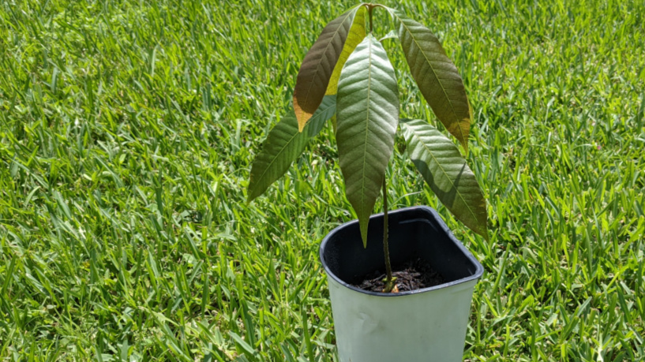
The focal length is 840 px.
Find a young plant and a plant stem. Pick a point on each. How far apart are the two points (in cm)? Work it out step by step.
Young plant: pixel (377, 119), depth ≈ 69.9 cm
Plant stem: pixel (386, 213), depth ≈ 85.3 cm
Gap across the image ≈ 7.5 cm
Depth gap = 85.3 − 69.9 = 15.4 cm
Total distance = √(gap across the image² + depth gap²) = √(7.5² + 15.4²) = 17.1 cm
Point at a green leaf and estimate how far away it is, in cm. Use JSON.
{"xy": [366, 125], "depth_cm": 69.7}
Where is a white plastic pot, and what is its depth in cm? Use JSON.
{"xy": [403, 318], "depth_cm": 81.7}
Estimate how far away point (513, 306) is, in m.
1.075
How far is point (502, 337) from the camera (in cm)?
102.7
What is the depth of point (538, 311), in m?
1.066
